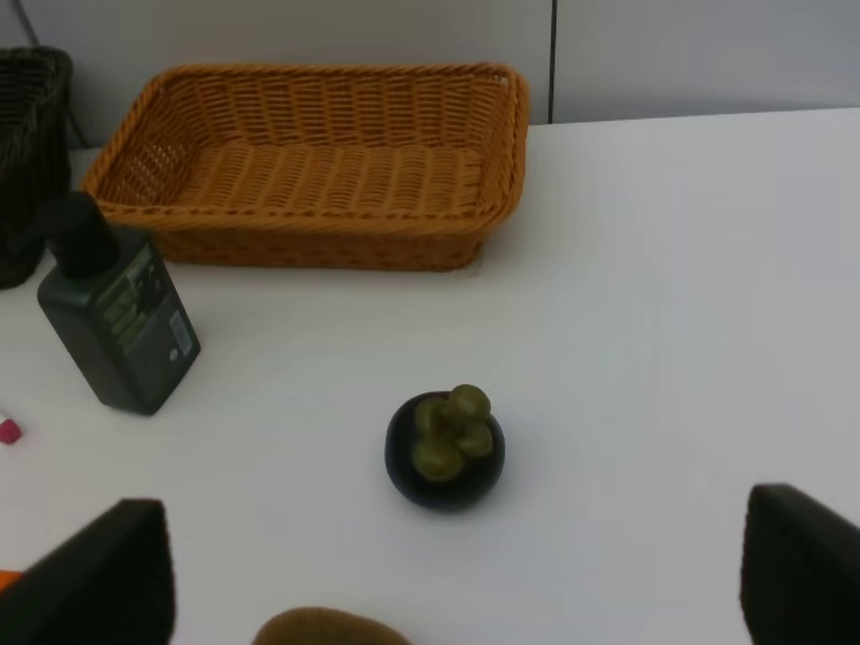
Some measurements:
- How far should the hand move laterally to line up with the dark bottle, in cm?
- 17.0 cm to the left or so.
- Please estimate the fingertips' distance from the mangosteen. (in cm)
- 28.5 cm in a straight line.
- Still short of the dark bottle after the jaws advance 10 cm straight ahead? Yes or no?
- yes
